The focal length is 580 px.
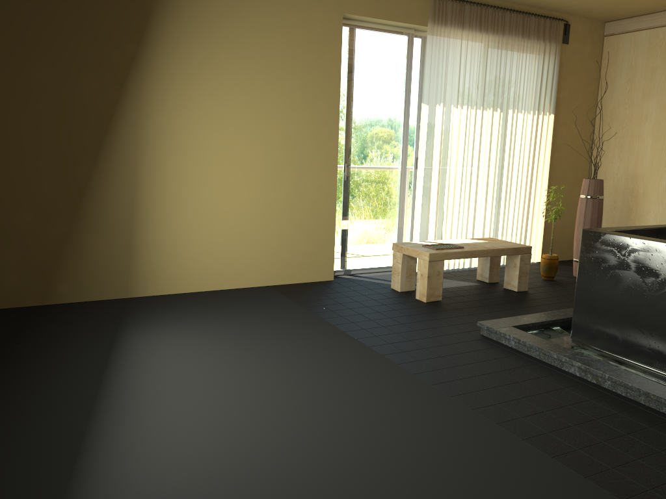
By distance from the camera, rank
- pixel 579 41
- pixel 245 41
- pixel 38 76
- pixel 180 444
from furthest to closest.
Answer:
pixel 579 41, pixel 245 41, pixel 38 76, pixel 180 444

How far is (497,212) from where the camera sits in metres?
5.99

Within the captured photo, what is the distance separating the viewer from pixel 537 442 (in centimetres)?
241

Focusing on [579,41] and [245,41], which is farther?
[579,41]

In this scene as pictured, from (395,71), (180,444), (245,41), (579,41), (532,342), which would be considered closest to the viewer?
(180,444)

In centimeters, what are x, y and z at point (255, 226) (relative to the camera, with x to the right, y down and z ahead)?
(-64, -12, 481)

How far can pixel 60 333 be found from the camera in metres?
3.55

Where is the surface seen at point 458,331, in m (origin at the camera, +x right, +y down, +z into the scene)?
(0.84, 0.61, 3.86)

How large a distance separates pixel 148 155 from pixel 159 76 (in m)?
0.59

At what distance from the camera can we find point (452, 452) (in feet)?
7.58

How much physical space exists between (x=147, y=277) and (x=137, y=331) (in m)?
0.88

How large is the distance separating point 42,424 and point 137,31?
9.41ft

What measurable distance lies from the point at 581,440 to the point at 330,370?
1.27m

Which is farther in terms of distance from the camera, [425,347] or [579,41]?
[579,41]

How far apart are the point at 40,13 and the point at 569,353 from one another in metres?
3.98

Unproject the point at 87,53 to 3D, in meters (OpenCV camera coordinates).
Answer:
(-1.71, -1.31, 4.02)

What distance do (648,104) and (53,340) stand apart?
589 cm

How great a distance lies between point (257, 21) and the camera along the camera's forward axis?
454cm

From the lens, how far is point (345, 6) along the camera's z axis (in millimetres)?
4874

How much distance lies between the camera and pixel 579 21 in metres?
6.16

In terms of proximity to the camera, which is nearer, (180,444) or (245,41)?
(180,444)

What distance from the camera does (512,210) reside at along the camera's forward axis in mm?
6069

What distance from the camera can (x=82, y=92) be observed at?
4046 millimetres
